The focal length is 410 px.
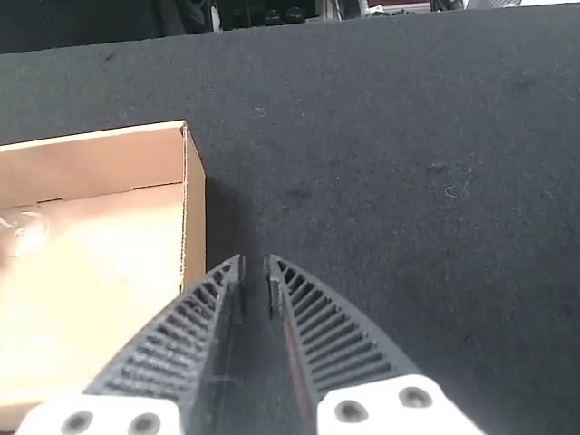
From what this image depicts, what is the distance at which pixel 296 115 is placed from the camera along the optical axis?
29.6 centimetres

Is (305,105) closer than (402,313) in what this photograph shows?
No

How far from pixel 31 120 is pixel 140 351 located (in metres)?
0.30

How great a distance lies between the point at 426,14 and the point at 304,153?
174mm

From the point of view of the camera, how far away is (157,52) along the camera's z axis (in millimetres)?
348

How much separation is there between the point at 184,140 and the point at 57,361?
5.27 inches

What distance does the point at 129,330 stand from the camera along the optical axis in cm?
21.9

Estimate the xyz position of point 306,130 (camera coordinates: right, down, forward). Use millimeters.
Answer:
(16, -58, 287)

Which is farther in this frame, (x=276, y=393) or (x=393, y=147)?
(x=393, y=147)

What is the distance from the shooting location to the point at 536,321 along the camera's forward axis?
0.665 feet

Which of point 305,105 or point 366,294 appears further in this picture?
point 305,105

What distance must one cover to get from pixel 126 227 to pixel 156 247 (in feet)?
0.08

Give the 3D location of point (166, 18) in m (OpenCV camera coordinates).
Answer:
(-0.182, -0.300, 0.636)

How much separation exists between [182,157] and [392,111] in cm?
14.8

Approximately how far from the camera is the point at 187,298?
0.11 meters

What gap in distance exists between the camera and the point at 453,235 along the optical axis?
0.23 m

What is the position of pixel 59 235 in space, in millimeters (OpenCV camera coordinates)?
(-140, 14, 256)

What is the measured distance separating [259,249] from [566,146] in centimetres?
20.2

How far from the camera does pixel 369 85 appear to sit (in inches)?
11.98

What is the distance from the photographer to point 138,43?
35.7 cm

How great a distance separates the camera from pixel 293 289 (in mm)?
119
